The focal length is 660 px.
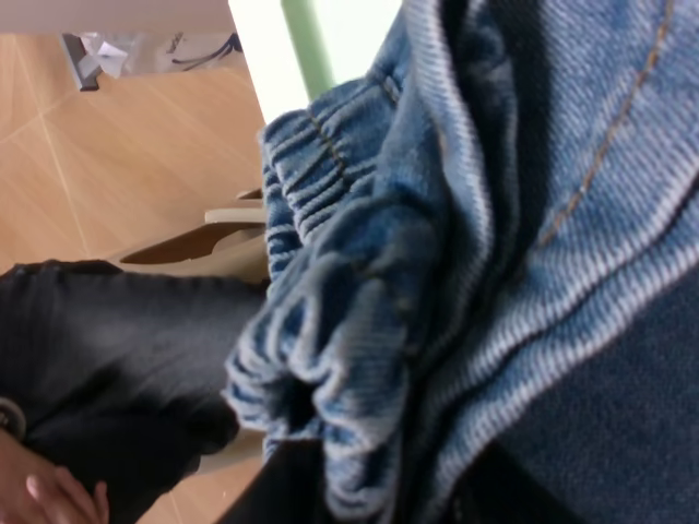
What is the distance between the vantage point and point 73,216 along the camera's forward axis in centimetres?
181.3

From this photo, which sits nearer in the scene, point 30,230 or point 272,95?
point 272,95

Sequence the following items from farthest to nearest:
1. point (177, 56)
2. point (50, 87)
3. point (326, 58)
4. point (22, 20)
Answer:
point (50, 87)
point (177, 56)
point (22, 20)
point (326, 58)

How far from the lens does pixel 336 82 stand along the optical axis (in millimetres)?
266

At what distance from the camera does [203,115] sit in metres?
1.390

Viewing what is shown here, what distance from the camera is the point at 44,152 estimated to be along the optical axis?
5.956ft

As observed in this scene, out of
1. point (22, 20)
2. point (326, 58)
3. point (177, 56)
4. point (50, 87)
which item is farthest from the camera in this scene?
point (50, 87)

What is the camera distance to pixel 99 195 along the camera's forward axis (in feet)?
5.614

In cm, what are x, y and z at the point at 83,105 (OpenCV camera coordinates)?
(-65.1, -38.4, 165.3)

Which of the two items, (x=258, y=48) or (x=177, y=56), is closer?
(x=258, y=48)

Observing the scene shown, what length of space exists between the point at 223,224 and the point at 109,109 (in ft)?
1.618

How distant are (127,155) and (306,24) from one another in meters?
1.430

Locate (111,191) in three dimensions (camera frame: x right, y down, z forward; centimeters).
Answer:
(-59.1, -17.4, 167.7)

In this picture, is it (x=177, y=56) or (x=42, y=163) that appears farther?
(x=42, y=163)

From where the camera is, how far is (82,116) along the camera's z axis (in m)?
1.669

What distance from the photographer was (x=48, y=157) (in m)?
1.812

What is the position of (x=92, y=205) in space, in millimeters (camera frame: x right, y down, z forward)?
(-665, -144, 1744)

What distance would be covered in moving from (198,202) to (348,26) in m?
1.266

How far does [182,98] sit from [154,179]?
0.753ft

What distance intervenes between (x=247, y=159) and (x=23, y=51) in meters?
0.835

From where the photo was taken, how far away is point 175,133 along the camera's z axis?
4.806 feet

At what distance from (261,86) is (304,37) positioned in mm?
32

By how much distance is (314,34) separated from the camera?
267mm
